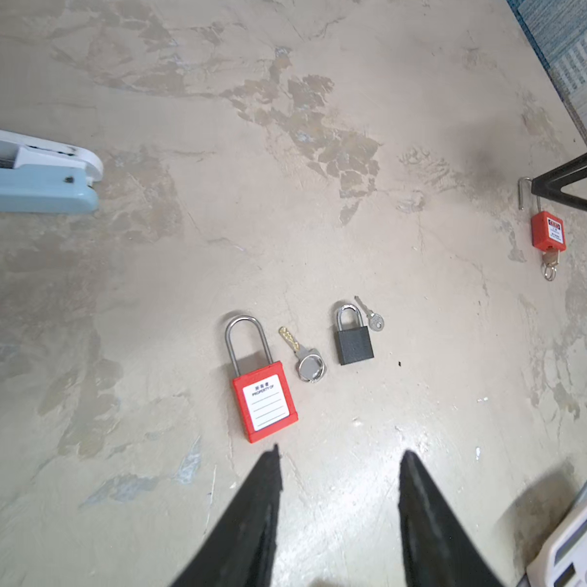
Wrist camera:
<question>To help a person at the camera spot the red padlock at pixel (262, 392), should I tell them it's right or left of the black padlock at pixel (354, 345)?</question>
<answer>left</answer>
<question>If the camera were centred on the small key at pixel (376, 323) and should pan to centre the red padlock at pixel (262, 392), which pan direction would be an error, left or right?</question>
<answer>right</answer>
